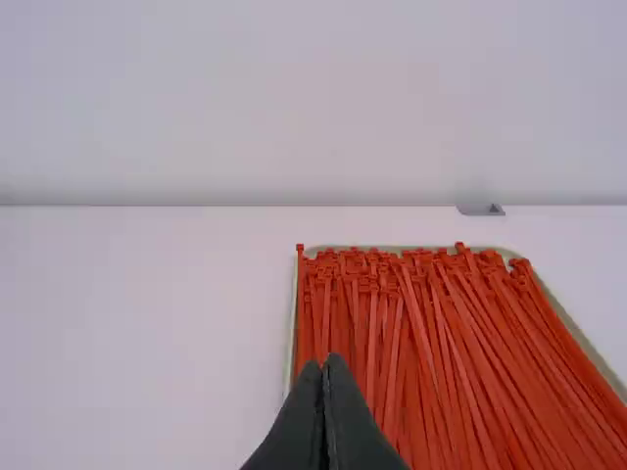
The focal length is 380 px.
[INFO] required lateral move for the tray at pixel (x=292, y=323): Left.
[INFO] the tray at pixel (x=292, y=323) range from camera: 0.349 m.
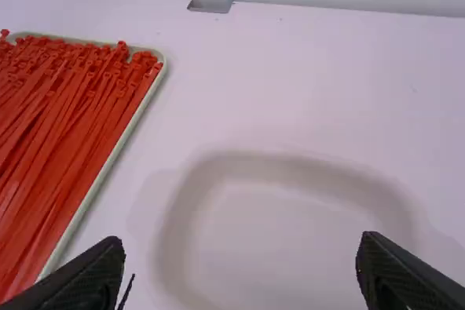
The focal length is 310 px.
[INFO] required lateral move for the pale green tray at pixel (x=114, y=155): Left.
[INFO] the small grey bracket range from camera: 0.463 m.
